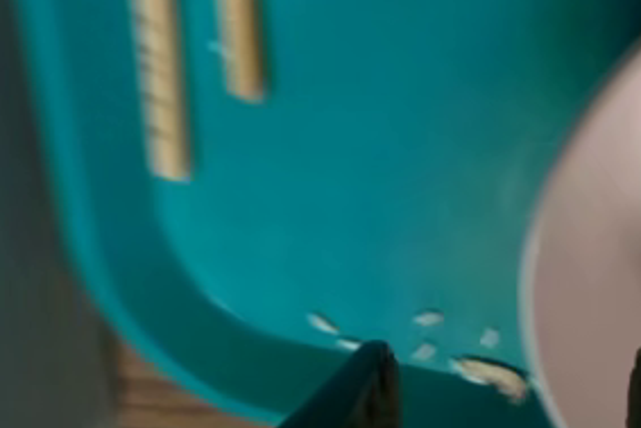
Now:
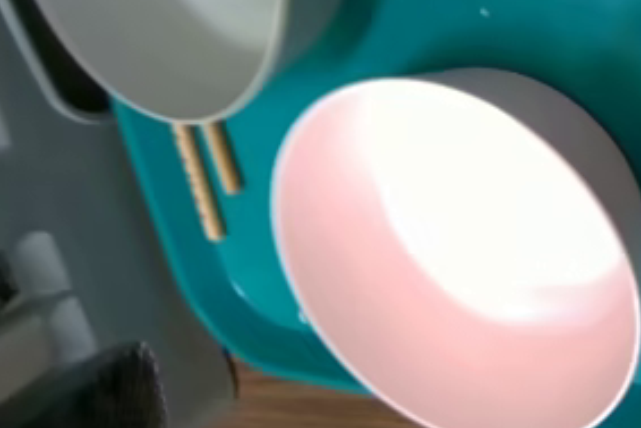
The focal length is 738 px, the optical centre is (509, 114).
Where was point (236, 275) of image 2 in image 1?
[198, 249]
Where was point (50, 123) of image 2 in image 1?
out of view
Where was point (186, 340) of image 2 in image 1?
[63, 348]
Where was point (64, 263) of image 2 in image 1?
out of view
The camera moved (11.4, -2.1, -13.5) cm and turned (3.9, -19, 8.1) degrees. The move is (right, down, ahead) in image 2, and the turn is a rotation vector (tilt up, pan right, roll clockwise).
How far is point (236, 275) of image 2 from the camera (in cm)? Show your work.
Match in image 1: (198, 249)
Lens distortion: small
Without the rotation = (198, 249) rotated by (-3.9, 19, -8.1) degrees = (480, 314)
Disparity in x = 480 − 236 = 244 px
Pixels from centre = 480 − 509 = -29 px
Depth = (focal length × move right − pixels from centre × move ahead) / disparity = (738 × 11.4 − (-29) × (-13.5)) / 244 = (8413.2 − 391.5) / 244 = 8021.7 / 244 = 32.9 cm
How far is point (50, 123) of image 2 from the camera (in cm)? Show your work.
Match in image 1: out of view, so can't triangulate
Depth ≈ 29.5 cm
